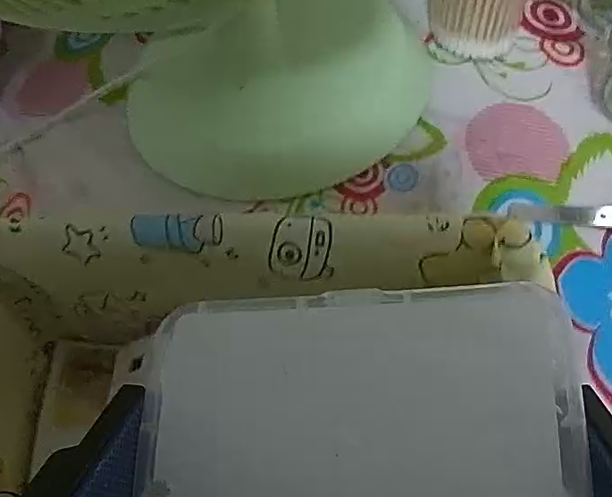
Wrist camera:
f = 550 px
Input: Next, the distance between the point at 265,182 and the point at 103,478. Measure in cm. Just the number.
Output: 19.6
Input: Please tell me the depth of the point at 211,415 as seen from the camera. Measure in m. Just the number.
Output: 0.100
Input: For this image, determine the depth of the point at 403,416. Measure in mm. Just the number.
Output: 92
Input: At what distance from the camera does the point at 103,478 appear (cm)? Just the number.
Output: 8.6
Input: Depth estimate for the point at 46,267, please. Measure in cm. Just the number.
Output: 16.3
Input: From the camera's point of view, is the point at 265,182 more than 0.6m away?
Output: no
